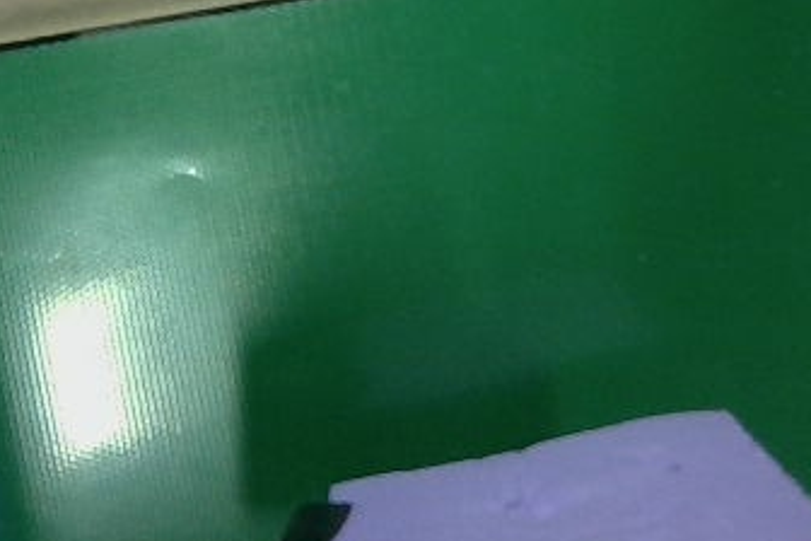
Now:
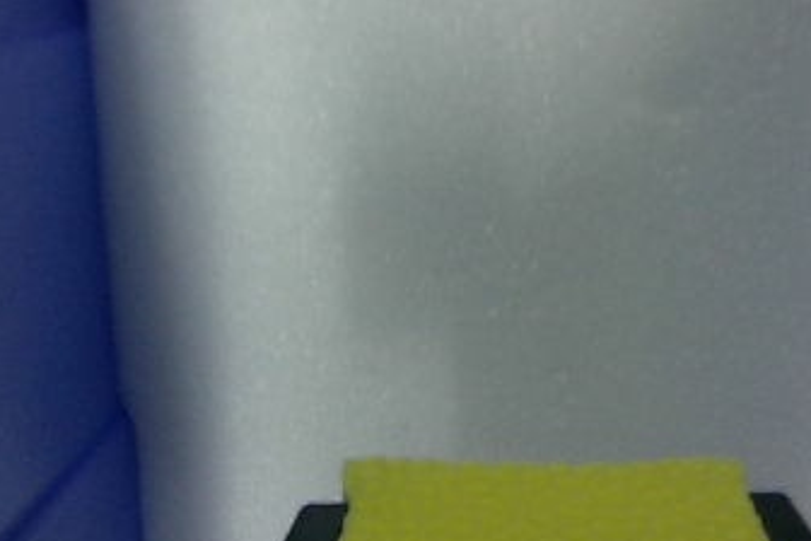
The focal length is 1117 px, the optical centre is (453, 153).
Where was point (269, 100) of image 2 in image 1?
out of view
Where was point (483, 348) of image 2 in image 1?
out of view
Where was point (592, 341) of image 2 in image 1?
out of view
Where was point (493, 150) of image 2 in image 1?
out of view
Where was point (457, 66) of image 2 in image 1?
out of view
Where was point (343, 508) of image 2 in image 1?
on the gripper
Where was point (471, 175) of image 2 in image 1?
out of view
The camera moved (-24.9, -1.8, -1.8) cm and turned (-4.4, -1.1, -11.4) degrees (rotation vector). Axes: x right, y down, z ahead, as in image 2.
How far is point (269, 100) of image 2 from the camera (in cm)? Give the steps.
Match in image 1: out of view, so can't triangulate
Estimated depth ~ 23.7 cm
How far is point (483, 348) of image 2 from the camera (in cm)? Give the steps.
Match in image 1: out of view, so can't triangulate
Estimated depth ~ 24.4 cm
